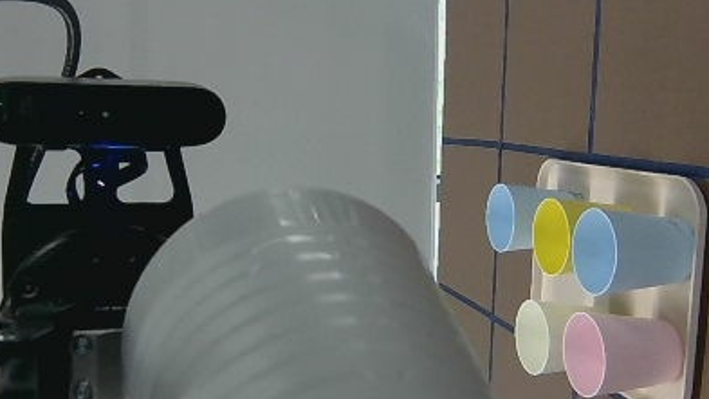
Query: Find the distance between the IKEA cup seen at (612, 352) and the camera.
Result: 71.6 centimeters
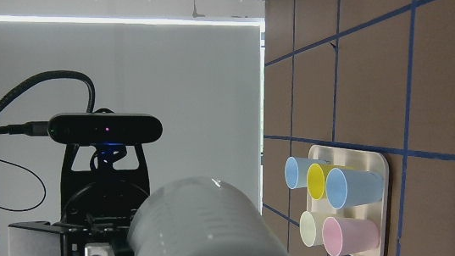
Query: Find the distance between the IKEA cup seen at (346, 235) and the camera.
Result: 71.4 centimeters
